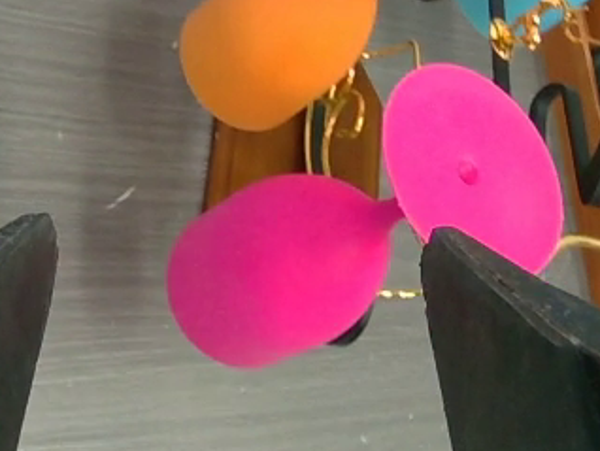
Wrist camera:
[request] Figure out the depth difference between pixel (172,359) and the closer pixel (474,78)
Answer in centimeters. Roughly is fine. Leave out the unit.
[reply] 22
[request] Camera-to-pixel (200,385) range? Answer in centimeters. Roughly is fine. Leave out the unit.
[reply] 48
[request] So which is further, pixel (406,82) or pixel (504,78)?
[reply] pixel (504,78)
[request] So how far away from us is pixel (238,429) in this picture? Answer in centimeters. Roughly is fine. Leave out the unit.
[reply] 49
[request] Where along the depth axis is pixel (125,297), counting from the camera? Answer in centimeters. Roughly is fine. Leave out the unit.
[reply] 46
